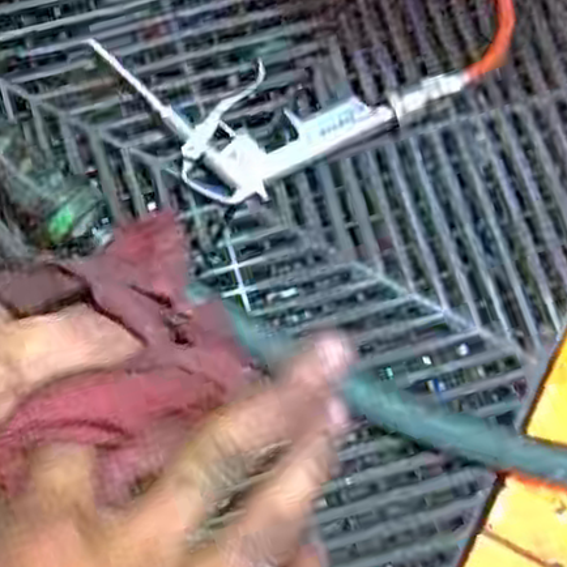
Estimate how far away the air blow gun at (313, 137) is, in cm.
52.3
